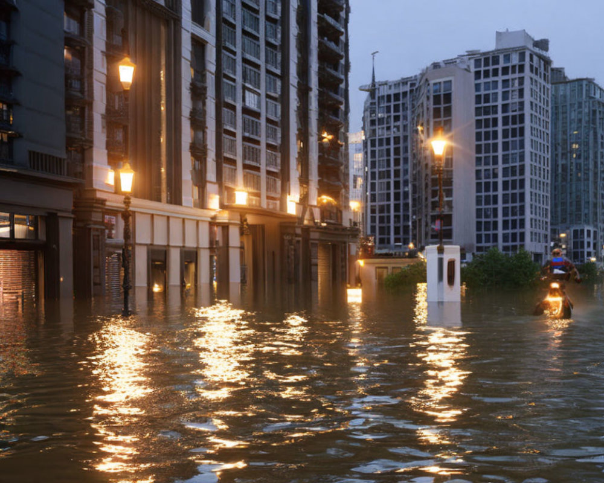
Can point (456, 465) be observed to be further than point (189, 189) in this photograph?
No

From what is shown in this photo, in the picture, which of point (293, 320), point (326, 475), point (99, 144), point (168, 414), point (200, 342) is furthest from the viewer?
point (99, 144)

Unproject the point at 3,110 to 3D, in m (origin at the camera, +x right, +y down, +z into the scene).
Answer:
(-12.34, -5.41, 32.75)

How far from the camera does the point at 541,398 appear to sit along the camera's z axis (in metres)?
8.62

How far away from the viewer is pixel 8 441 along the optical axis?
6.75m

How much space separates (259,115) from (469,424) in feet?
195

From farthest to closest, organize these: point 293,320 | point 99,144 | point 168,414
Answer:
point 99,144 → point 293,320 → point 168,414

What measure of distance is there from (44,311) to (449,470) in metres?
21.9

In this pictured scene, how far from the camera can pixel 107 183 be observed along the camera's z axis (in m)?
41.4

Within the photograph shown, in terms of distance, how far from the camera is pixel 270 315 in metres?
23.1

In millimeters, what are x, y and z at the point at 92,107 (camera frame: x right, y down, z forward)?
(-10855, -6950, 40906)

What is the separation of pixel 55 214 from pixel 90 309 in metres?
9.36

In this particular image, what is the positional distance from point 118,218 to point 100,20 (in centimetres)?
1050

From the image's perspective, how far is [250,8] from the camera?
6425 centimetres

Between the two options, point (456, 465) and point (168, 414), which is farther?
point (168, 414)

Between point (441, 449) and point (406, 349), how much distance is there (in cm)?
733

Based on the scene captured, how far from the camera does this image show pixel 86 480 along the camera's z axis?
18.2 ft

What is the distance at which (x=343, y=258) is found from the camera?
78500 mm

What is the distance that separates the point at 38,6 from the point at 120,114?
9.77 m

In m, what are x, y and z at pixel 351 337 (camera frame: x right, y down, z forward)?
(0.99, 1.93, 15.98)

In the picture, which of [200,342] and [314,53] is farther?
[314,53]

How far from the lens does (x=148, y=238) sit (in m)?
46.0

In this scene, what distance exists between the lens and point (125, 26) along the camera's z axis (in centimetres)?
4600
